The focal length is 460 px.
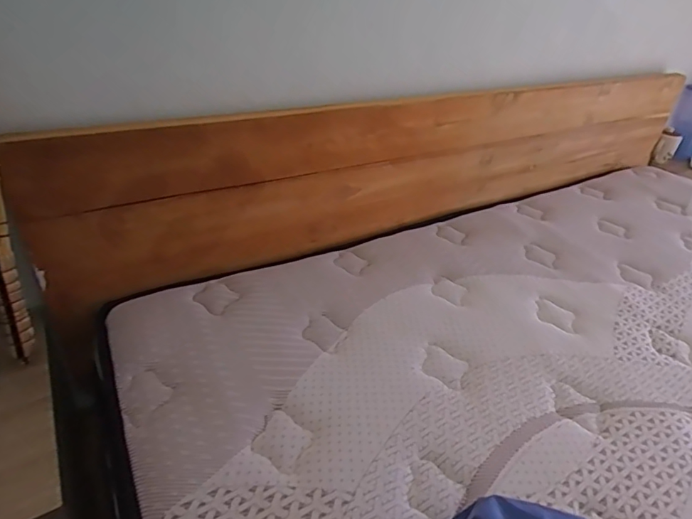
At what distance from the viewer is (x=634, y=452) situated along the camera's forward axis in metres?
0.635

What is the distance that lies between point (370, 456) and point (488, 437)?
169mm

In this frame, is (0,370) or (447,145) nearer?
(0,370)

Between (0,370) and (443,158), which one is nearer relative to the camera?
(0,370)

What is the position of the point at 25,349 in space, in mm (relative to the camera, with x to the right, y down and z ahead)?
(-481, 134, 704)

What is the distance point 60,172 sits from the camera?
645 mm

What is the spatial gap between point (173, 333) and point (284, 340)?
0.176 metres

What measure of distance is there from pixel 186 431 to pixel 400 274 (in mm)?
471

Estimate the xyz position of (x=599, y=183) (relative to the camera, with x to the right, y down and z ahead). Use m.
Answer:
(0.745, -0.225, 1.313)

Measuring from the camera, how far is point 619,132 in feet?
4.350

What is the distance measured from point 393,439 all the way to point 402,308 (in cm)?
26.7

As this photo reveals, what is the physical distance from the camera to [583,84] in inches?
44.47

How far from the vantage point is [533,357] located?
75.4 cm

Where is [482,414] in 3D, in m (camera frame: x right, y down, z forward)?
(0.196, 0.221, 0.660)

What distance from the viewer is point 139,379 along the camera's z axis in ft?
2.208

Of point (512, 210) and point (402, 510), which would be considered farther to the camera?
point (512, 210)

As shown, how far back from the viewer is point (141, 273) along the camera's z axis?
2.746 feet

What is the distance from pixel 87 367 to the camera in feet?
2.834

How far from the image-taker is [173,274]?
0.872 metres

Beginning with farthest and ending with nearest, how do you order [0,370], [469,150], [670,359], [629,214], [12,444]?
[629,214] → [469,150] → [670,359] → [0,370] → [12,444]

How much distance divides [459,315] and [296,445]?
1.235 feet

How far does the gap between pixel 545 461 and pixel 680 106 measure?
1462mm

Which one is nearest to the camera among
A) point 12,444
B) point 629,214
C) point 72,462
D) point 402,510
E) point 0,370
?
point 402,510
